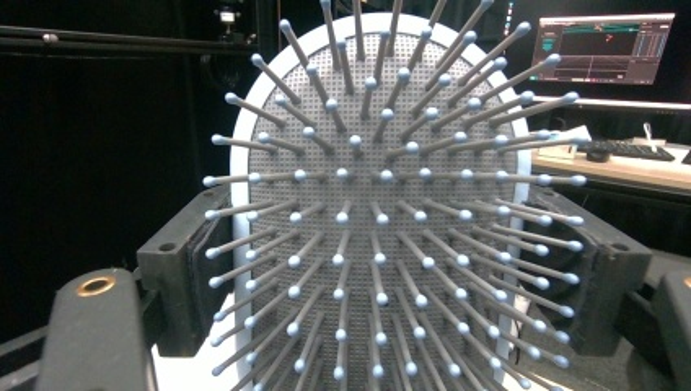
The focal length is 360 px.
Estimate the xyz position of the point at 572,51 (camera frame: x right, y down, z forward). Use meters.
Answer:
(0.800, -0.505, 1.234)

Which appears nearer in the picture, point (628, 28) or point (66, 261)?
point (66, 261)

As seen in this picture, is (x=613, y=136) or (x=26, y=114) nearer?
(x=26, y=114)

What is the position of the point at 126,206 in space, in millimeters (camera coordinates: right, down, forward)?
(-673, 34, 1084)

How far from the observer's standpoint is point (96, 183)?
1.00m

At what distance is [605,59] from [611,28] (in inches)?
3.78

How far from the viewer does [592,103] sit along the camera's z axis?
1.26 m

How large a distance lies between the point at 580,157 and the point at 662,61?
0.45 m

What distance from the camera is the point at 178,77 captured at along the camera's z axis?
115.2 cm

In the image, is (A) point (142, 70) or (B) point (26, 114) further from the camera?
(A) point (142, 70)

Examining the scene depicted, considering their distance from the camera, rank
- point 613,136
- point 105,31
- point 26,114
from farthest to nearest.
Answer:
point 613,136 > point 105,31 > point 26,114

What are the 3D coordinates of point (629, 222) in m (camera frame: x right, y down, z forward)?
(1.118, 0.107, 1.379)

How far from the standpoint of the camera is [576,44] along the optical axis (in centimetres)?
122.4

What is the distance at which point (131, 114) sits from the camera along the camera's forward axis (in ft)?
3.43

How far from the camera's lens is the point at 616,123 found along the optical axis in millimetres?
1296

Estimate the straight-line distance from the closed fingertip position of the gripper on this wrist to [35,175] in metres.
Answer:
1.10

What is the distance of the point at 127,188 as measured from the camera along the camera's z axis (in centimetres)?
108.1

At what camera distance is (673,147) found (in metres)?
1.23

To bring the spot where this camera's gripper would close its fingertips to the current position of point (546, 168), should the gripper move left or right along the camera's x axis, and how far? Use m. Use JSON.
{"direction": "right", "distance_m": 0.554}

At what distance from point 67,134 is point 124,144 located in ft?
0.48

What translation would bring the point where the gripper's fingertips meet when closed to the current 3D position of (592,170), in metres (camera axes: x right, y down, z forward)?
(0.663, -0.074, 0.842)

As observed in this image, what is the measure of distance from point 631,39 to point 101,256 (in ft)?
5.94

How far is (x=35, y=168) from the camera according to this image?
2.873ft

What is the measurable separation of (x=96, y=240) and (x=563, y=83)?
162.9 centimetres

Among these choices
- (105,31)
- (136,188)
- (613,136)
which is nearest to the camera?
(105,31)

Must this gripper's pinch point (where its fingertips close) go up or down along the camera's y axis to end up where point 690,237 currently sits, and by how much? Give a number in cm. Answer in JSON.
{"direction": "down", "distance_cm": 14.9}

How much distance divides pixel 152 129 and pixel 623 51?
1.56m
